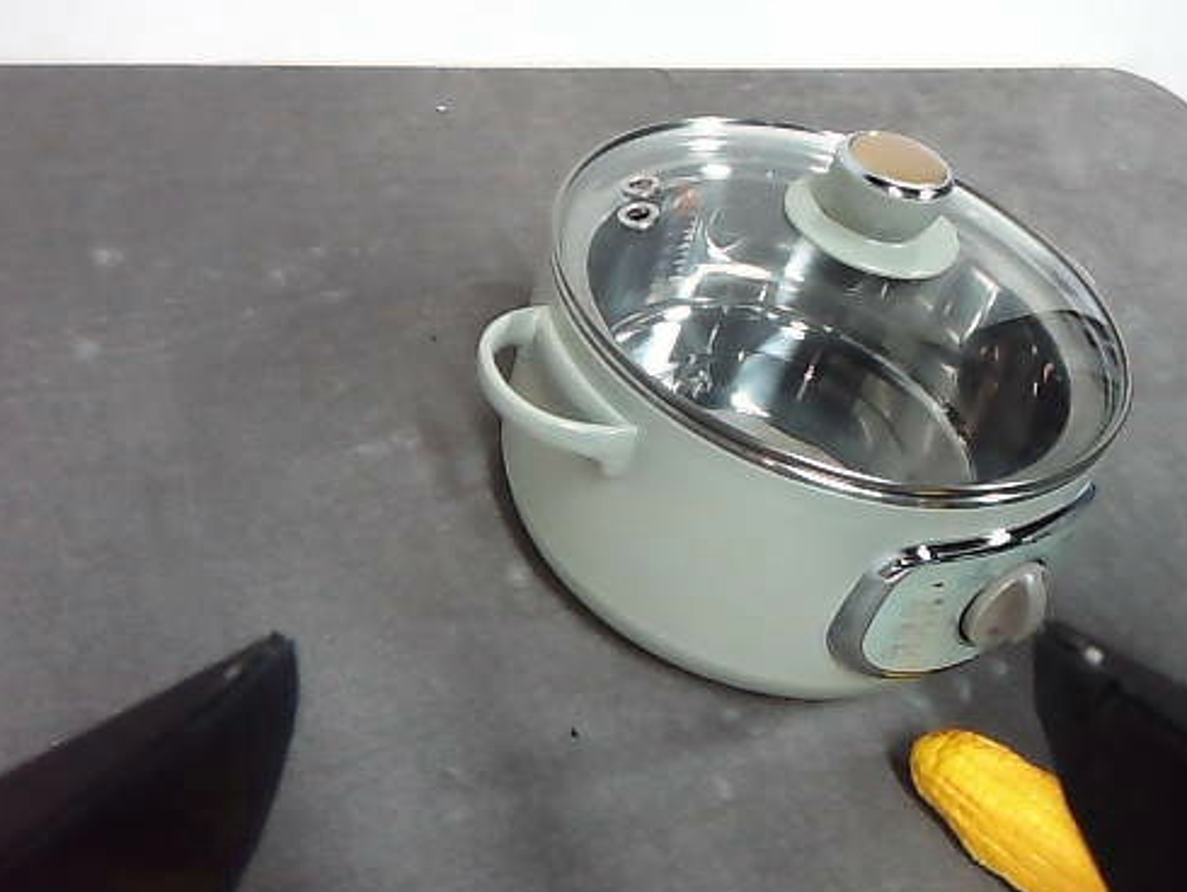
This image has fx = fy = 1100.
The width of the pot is 204 mm.
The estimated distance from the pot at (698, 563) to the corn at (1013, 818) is 147 mm.
